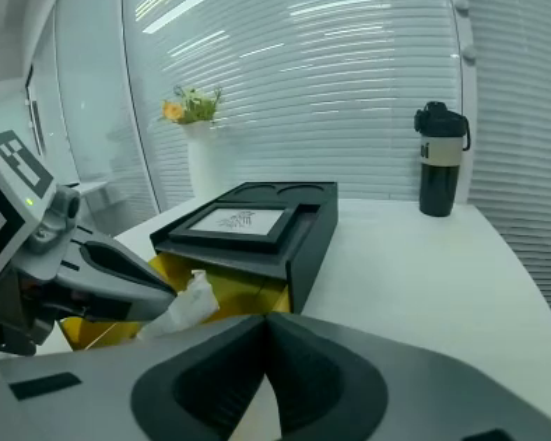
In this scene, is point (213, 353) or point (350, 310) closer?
point (213, 353)

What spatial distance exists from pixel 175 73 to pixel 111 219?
117.8 centimetres

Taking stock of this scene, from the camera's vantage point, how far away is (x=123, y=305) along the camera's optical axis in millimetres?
129

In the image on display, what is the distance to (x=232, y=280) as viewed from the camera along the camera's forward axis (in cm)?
27.2

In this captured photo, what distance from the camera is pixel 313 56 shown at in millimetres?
410

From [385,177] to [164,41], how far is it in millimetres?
828

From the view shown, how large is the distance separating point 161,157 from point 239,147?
0.394m

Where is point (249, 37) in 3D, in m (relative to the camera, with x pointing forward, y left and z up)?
(0.440, 0.067, 0.480)

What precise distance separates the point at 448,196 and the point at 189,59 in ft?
2.572

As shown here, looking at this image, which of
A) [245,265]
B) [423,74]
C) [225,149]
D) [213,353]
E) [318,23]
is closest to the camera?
[213,353]

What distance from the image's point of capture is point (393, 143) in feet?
1.402

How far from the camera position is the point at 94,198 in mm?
1279

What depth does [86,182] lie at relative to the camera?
47.66 inches

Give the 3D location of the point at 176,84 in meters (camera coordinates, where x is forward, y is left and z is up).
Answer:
(0.592, 0.334, 0.455)

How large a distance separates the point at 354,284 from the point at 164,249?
24.6 centimetres

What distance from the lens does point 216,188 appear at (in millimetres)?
564

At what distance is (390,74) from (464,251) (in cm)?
37.7

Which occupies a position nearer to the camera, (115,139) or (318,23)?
(318,23)

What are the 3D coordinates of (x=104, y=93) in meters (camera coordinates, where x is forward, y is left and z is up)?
(0.768, 0.857, 0.623)

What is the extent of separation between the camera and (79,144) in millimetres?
1103

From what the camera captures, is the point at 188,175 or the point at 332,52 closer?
the point at 332,52

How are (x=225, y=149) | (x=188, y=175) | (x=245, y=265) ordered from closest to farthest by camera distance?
1. (x=245, y=265)
2. (x=225, y=149)
3. (x=188, y=175)

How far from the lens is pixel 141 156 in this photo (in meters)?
0.791
